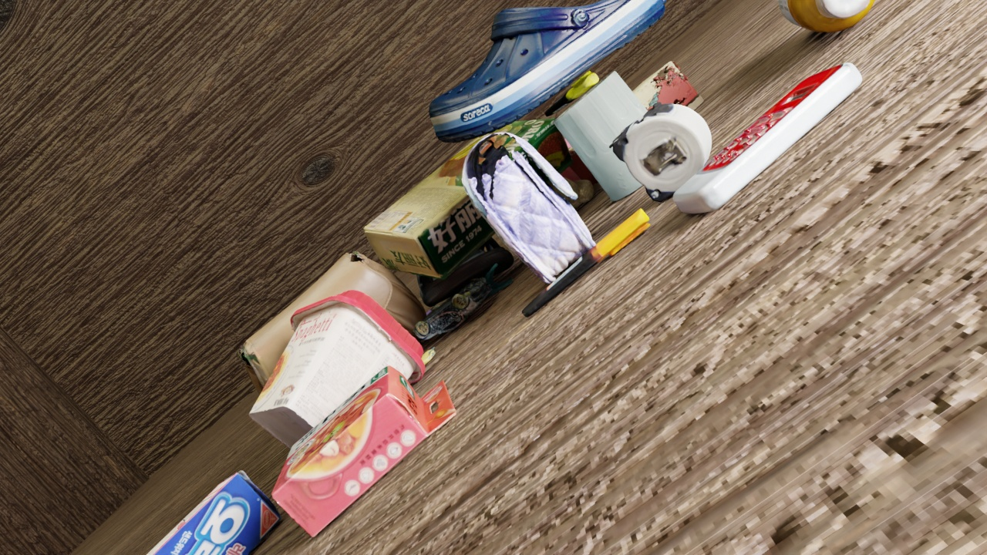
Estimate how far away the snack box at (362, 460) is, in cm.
52.2
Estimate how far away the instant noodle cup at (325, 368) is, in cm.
64.0
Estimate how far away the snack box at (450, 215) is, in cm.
81.9
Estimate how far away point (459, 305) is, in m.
0.74
